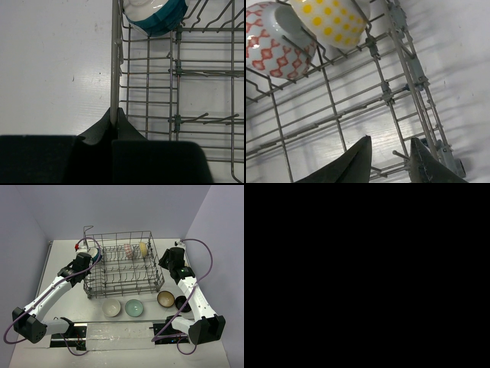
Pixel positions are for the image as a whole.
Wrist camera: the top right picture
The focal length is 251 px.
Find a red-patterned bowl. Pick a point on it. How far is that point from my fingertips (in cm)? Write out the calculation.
Where the fingertips would meet: pixel (389, 143), depth: about 14.9 cm
Red-patterned bowl: pixel (266, 37), depth: about 32.1 cm
Ahead = object depth - fingertip depth = 32.1 - 14.9 = 17.2 cm
Right of the fingertips: about -16.5 cm
Down from the fingertips: about -11.5 cm
Total distance = sqrt(ahead^2 + right^2 + down^2) = sqrt(17.2^2 + (-16.5)^2 + (-11.5)^2) = 26.5 cm
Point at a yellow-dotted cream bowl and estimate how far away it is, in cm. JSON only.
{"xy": [327, 3], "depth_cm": 28.5}
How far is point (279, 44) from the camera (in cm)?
32.5
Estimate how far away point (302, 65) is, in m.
0.349
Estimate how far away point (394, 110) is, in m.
0.381
